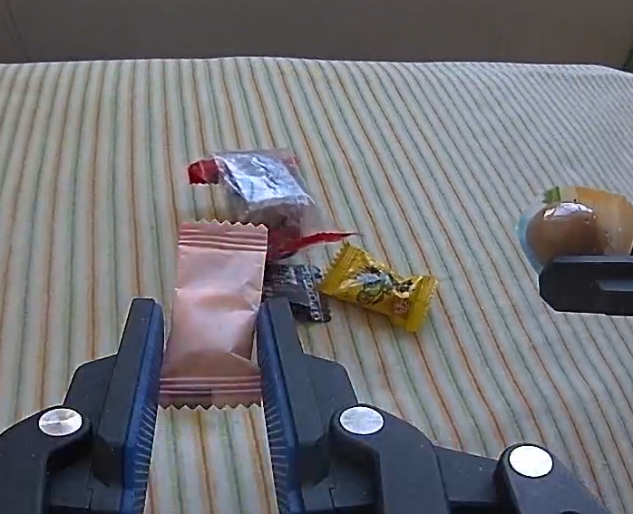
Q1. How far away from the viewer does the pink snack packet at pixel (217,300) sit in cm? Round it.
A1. ~12cm

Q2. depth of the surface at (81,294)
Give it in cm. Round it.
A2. ~21cm

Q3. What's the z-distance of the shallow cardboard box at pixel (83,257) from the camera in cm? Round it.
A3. not in frame

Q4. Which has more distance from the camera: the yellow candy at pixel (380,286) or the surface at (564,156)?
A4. the surface at (564,156)

